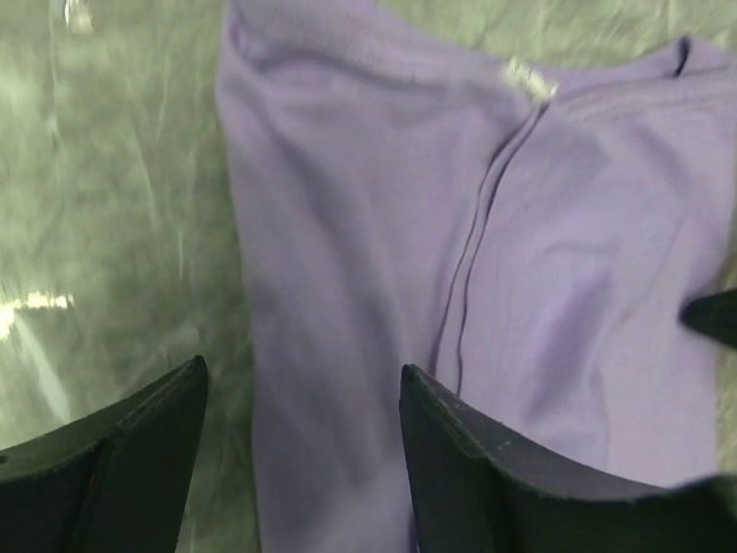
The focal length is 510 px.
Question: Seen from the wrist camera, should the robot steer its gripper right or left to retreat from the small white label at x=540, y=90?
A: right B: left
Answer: B

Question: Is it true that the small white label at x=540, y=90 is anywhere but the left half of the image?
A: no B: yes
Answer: B

